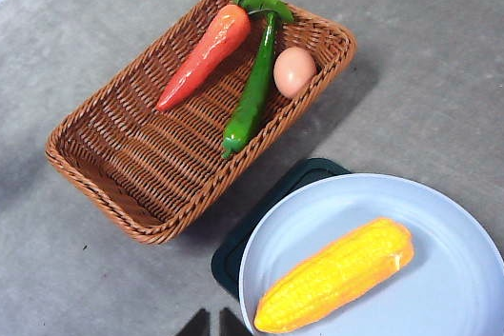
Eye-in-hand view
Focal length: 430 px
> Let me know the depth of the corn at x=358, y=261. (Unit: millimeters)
Close to 320 millimeters.
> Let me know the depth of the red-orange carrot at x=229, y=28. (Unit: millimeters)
It's 459 millimeters away.
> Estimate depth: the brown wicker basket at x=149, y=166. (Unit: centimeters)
Somewhere near 46.1 centimeters.
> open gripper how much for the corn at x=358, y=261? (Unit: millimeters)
Maybe 43 millimeters.
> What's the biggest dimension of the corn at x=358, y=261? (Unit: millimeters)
It's about 135 millimeters long.
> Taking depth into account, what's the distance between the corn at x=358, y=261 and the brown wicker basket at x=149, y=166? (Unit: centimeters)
Around 24.3 centimeters, point to point.
